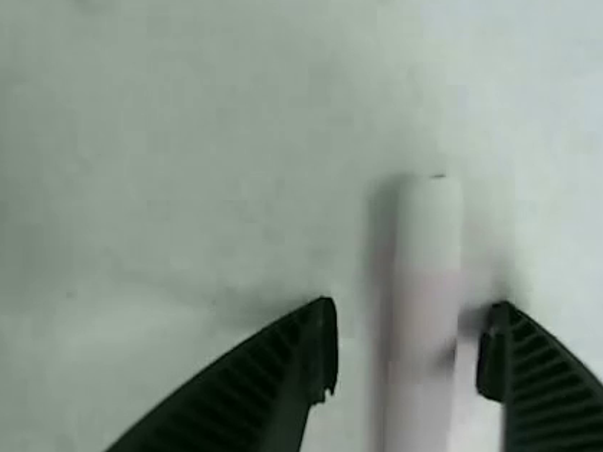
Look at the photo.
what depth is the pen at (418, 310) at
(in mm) 157mm.
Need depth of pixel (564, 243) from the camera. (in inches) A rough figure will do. 6in.
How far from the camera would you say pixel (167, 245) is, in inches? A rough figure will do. 7in.
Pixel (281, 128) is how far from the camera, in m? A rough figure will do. 0.16m.
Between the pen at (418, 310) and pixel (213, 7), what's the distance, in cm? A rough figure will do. 9cm.
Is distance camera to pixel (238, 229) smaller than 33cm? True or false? True.
